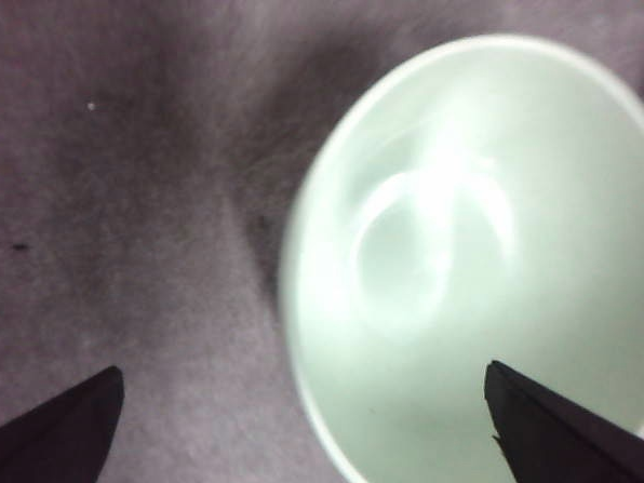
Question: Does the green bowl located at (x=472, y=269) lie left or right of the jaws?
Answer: right

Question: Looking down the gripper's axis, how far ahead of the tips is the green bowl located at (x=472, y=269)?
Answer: approximately 71 millimeters

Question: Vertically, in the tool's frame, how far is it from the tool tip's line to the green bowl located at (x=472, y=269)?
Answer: up by 1 millimeter

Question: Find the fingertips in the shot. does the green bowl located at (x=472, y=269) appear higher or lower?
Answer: higher

